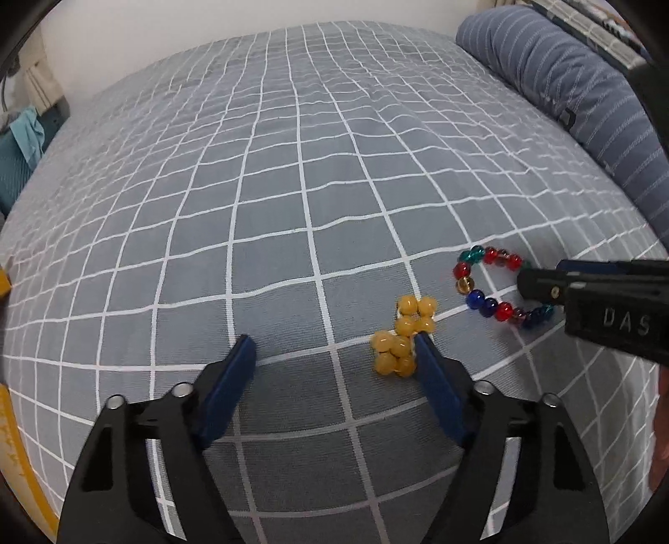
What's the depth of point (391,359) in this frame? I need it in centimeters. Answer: 10.7 centimeters
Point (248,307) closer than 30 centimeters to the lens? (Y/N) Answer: Y
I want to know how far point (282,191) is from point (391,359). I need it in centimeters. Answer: 13.5 centimeters
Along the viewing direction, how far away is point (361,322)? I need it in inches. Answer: 4.8 inches
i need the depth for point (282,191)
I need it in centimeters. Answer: 17.6 centimeters
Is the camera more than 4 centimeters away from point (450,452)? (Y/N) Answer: Y
